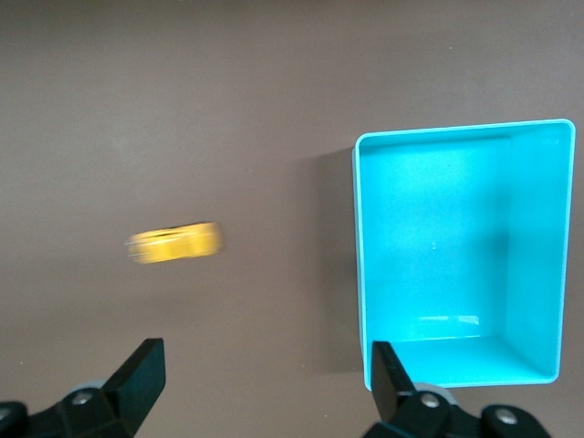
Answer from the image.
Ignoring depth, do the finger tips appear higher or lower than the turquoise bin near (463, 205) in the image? Lower.
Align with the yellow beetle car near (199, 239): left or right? Left.
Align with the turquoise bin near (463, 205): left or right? Right.
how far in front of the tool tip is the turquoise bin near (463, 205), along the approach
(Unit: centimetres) Around 33.9 cm.
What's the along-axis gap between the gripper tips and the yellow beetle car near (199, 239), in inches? Around 14.0 in.
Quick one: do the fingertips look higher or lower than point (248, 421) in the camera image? Higher.
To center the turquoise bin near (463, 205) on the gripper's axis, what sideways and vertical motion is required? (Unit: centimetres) Right: 25.3 cm; up: 4.1 cm.
